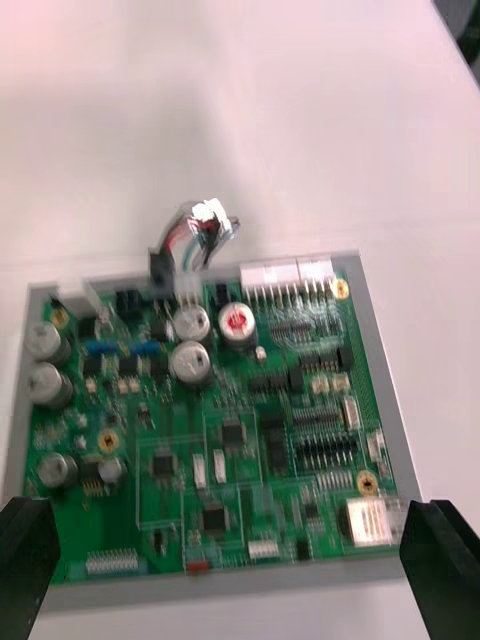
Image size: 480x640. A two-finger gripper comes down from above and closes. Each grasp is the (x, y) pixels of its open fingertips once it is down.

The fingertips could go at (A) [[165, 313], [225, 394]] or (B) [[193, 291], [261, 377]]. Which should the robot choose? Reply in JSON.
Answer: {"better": "A", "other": "slips"}

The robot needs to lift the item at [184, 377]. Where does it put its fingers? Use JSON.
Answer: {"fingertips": [[168, 310], [223, 397]]}

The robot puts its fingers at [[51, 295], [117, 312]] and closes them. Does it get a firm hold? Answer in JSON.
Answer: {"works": true}

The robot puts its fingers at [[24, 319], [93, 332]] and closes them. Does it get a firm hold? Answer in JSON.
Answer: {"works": false, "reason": "slips"}

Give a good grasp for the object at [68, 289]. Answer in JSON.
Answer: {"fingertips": [[83, 331], [87, 277]]}

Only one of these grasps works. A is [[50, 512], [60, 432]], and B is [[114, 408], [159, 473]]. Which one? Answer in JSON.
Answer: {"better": "A", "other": "misses"}

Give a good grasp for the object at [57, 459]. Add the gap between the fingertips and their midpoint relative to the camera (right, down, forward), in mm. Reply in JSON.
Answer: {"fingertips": [[53, 511], [70, 433]], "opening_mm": 35, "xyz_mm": [-82, 72, 187]}

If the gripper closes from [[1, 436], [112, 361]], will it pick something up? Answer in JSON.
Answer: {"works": true}

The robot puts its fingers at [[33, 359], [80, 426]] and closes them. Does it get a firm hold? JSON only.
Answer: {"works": false, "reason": "blocked"}

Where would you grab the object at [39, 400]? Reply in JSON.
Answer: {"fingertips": [[9, 416], [95, 362]]}

